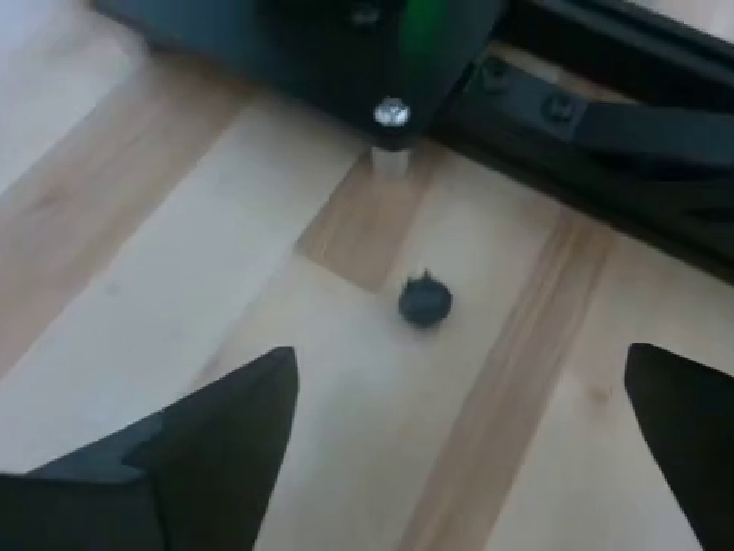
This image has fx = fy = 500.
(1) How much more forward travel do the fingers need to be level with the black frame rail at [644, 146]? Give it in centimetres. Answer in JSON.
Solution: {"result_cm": 3.8}
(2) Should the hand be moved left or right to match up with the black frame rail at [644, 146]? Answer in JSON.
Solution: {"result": "right"}
